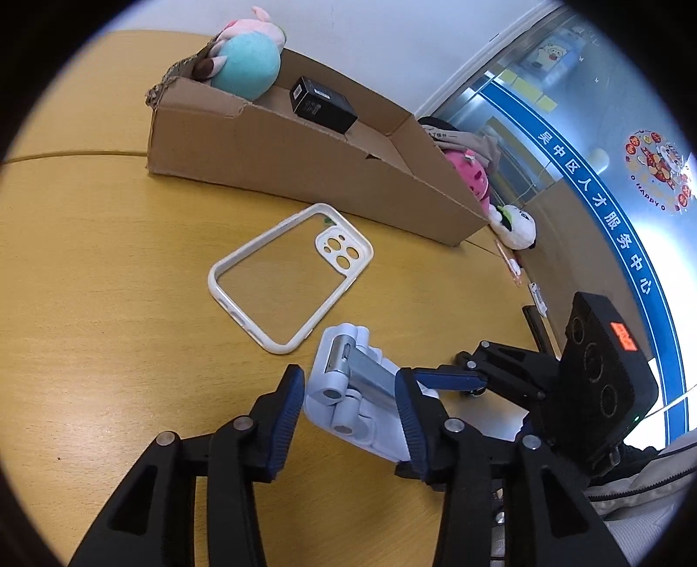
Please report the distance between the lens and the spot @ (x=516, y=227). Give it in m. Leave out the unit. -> 0.651
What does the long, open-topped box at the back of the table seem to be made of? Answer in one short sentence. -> It seems to be made of brown cardboard.
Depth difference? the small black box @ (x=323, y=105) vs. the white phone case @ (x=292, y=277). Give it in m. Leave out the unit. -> 0.129
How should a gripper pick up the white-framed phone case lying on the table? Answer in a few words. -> Gently, by its raised edge
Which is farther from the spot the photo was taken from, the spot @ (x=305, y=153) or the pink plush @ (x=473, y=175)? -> pink plush
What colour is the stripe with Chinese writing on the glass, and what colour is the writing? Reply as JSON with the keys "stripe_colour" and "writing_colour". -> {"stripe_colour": "blue", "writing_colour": "white"}
